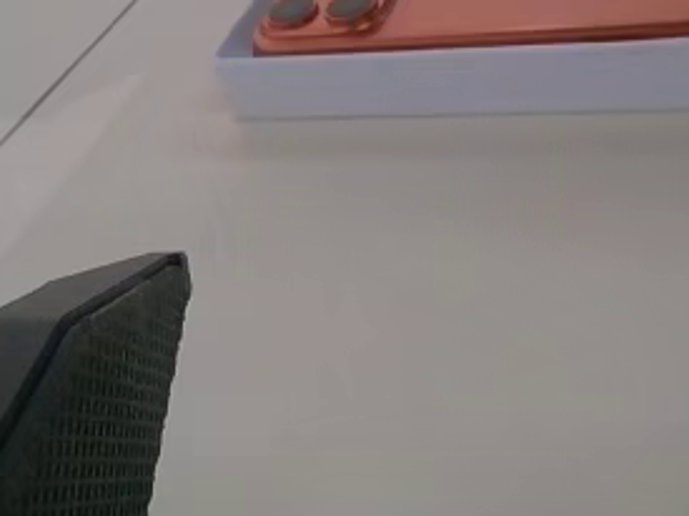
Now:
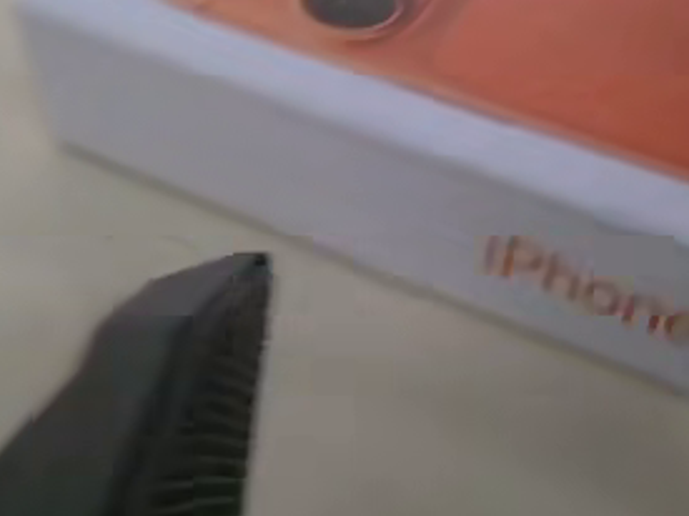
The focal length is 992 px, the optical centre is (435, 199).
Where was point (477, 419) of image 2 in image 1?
[483, 147]
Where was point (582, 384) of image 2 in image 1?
[537, 118]
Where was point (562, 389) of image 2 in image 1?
[526, 123]
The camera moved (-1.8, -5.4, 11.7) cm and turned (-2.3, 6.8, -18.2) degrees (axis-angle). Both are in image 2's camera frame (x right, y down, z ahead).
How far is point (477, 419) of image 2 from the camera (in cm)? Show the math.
Same point in image 1: (483, 147)
Lens distortion: small
Corrected for the turn = (483, 147) rotated by (2.3, -6.8, 18.2) degrees = (387, 107)
Shift in y = 107 - 419 = -312 px
Pixels from centre = 107 - 199 = -92 px
Depth = (focal length * move down - pixels from centre * move ahead) / shift = (992 * (-5.4) - (-92) * 11.7) / (-312) = (-5356.8 - (-1076.4)) / (-312) = -4280.4 / (-312) = 13.7 cm
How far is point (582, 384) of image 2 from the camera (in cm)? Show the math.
Same point in image 1: (537, 118)
Lens distortion: small
Corrected for the turn = (537, 118) rotated by (2.3, -6.8, 18.2) degrees = (447, 96)
Shift in y = 96 - 384 = -288 px
Pixels from centre = 96 - 199 = -103 px
Depth = (focal length * move down - pixels from centre * move ahead) / shift = (992 * (-5.4) - (-103) * 11.7) / (-288) = (-5356.8 - (-1205.1)) / (-288) = -4151.7 / (-288) = 14.4 cm
